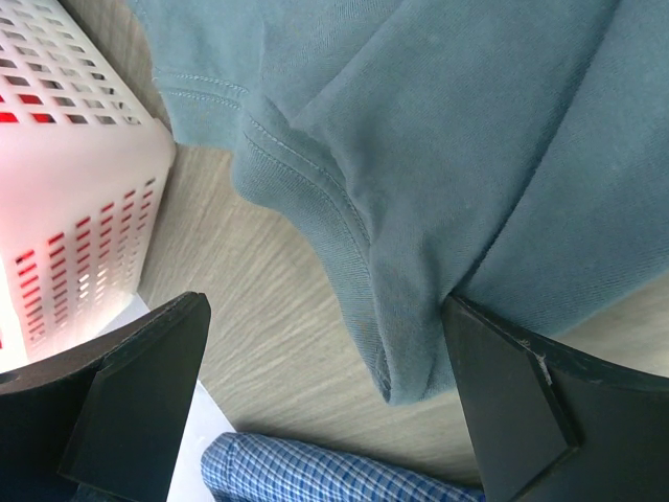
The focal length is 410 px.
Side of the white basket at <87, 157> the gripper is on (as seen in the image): right
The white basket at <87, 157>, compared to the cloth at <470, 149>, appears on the left side in the image.
